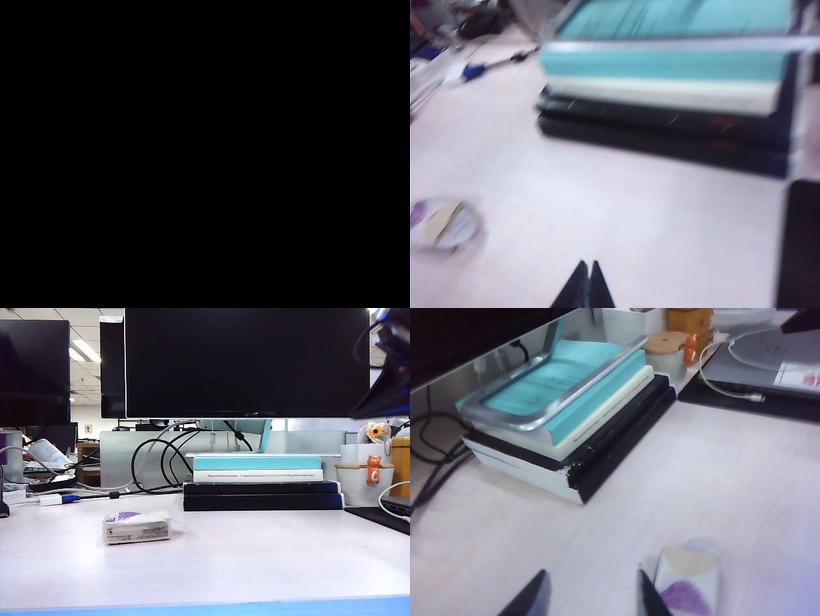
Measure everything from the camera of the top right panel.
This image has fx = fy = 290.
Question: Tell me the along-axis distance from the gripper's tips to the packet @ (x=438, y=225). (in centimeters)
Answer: 15.2 cm.

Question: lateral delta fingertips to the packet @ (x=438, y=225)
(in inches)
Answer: Left: 7.1 in.

